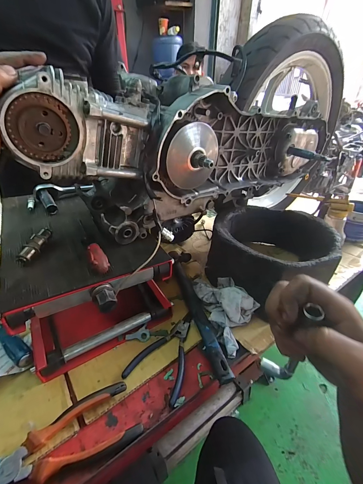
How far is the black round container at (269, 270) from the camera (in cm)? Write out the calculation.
Edge pixels: (207, 258), (341, 258)
Actual size parallel to the image plane ~ 30.5 cm
Size in the image = 341 - 207 = 134 px
Focal length ~ 230 px
Depth = focal length * actual size / size in the image = 230 * 30.5 / 134 = 52.4 cm
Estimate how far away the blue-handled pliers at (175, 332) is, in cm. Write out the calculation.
Edge pixels: (187, 313), (170, 408)
Actual size parallel to the image plane ~ 16.4 cm
Size in the image = sqrt((187 - 170)**2 + (408 - 313)**2) = 97 px
Depth = focal length * actual size / size in the image = 230 * 16.4 / 97 = 38.9 cm
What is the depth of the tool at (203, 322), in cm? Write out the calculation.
Edge pixels: (174, 263), (227, 383)
Actual size parallel to the image plane ~ 25.0 cm
Size in the image = sqrt((227 - 174)**2 + (383 - 263)**2) = 131 px
Depth = focal length * actual size / size in the image = 230 * 25.0 / 131 = 43.9 cm
